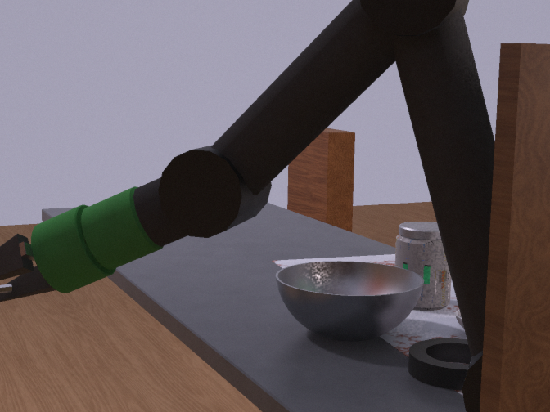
As the crow flies, the jar at (426, 261) to the bowl at (349, 309) is 23.4 cm.
The camera is separated from the jar at (426, 261) by 127.8 cm.
In this image, the depth of the point at (480, 250) is roughly 69.6 cm.
The bowl at (349, 309) is at a depth of 108.7 cm.
The image puts the point at (428, 309) at a depth of 129.2 cm.
